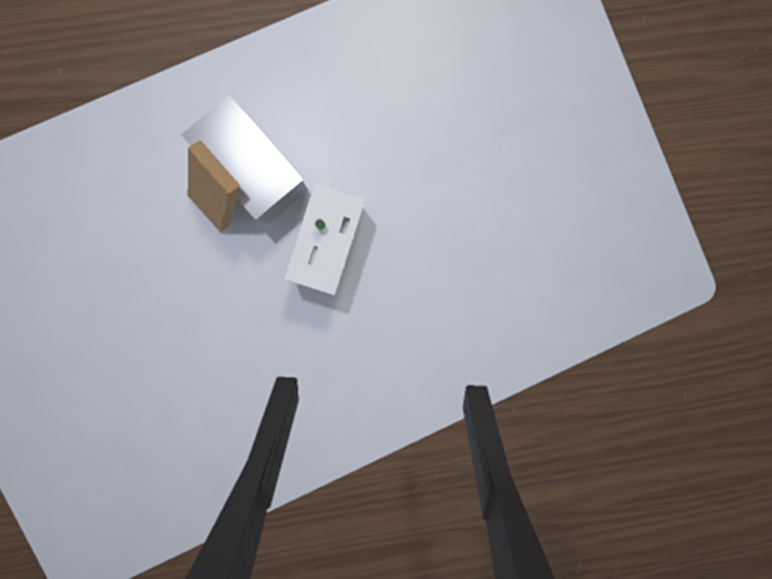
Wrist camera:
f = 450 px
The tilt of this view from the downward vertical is 7 degrees.
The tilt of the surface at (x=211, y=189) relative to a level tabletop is 65 degrees.
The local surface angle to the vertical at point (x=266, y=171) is 90 degrees.
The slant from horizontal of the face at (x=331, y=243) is 0 degrees.
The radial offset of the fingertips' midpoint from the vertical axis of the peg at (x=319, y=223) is 3 in.
